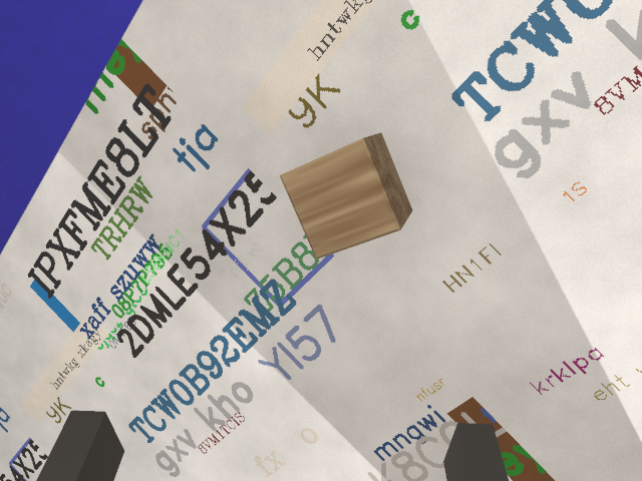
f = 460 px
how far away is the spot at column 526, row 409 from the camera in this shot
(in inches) 9.3 in from the camera.
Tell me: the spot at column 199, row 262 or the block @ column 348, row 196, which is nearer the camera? Going with the block @ column 348, row 196.
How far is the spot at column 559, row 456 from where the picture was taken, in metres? Roughly 0.237 m.
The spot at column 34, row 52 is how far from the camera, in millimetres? It's about 1257 mm away.
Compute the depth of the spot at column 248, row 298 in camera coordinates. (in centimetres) 27.0 cm.
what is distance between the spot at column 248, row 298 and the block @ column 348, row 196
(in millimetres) Just about 108 mm.
